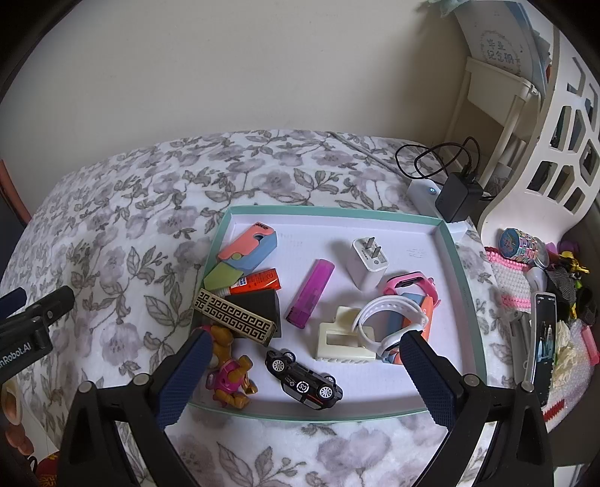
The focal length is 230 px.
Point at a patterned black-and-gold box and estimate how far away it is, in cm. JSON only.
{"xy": [231, 316], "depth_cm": 18.6}
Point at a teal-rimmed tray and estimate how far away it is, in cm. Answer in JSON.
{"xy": [456, 269], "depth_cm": 24.6}
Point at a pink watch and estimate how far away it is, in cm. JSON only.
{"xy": [410, 286], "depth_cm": 25.3}
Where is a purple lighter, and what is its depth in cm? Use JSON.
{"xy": [311, 293], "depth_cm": 23.6}
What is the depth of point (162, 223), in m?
0.308
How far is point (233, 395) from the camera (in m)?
0.171
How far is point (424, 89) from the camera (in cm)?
38.0
